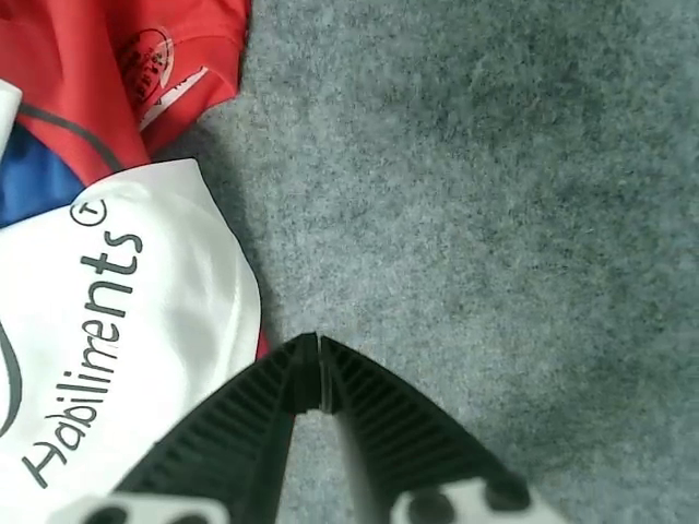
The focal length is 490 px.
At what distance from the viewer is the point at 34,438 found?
20.1cm

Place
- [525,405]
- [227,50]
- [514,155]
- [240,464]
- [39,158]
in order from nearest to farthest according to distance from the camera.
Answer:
[240,464] < [39,158] < [227,50] < [514,155] < [525,405]

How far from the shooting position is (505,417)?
9.66 inches

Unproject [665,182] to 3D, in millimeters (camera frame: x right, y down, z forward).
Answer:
(138, -35, 215)

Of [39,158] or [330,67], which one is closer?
[39,158]

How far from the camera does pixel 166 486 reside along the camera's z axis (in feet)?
0.26

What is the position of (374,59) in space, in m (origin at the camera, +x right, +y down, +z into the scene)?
(0.011, -0.085, 0.206)

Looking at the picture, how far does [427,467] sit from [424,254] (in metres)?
0.15

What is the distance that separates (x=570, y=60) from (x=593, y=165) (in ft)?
0.15

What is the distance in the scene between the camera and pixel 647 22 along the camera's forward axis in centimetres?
19.9

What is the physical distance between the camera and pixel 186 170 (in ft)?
0.63

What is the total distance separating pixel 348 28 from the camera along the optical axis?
20.3cm

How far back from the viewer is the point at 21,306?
168 millimetres

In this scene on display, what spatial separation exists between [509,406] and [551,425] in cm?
2.3

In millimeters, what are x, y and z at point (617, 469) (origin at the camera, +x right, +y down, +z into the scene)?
(136, 105, 250)

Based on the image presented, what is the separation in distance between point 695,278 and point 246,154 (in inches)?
8.28

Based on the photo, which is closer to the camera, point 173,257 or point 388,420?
point 388,420

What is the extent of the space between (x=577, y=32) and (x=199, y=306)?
18.7 cm

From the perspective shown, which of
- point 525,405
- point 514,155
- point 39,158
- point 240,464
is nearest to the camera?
point 240,464

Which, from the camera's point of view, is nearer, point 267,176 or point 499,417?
point 267,176

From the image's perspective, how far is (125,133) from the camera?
0.582 feet

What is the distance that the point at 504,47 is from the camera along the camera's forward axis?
20.3 cm

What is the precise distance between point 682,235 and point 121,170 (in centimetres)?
23.4
